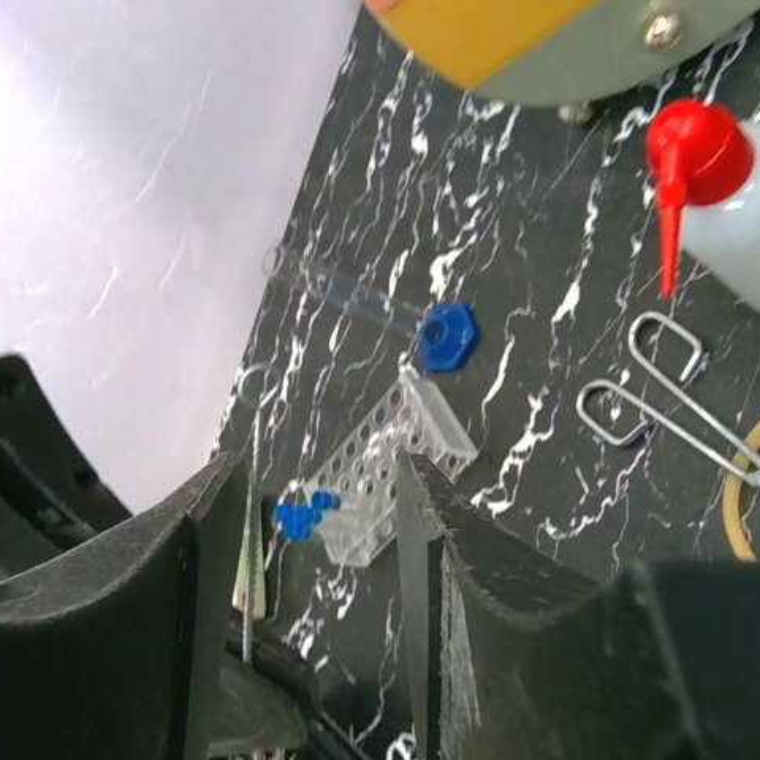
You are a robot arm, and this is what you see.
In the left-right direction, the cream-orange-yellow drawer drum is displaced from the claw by 11 centimetres right.
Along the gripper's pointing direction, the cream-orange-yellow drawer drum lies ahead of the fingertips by 32 centimetres.
